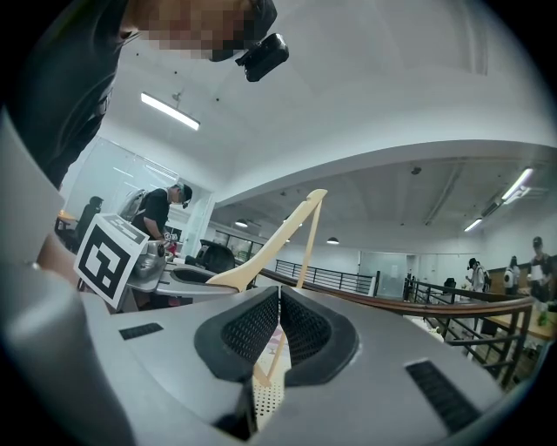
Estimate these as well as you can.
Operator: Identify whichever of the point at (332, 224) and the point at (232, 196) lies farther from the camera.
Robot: the point at (332, 224)
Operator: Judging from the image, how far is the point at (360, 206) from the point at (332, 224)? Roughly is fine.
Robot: approximately 2.2 meters
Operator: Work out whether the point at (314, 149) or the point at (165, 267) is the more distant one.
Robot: the point at (314, 149)
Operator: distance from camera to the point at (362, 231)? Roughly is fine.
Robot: approximately 5.4 meters
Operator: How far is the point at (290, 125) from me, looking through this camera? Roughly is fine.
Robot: approximately 2.1 meters
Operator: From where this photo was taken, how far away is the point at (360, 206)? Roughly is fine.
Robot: approximately 4.3 meters
